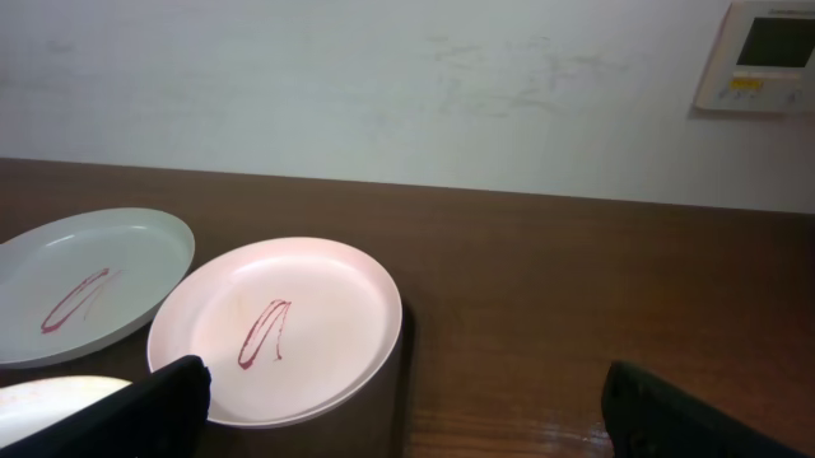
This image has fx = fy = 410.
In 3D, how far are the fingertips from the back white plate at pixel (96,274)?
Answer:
~39.9 cm
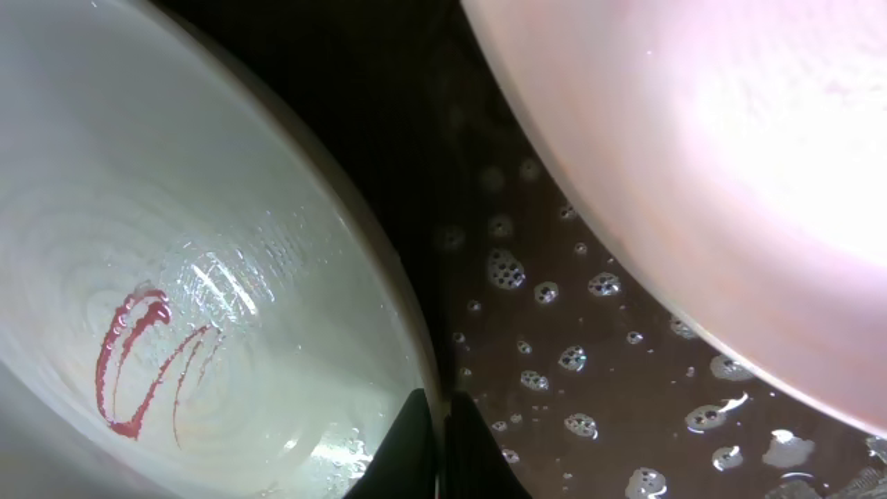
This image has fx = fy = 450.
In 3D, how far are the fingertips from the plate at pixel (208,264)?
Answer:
~6.2 cm
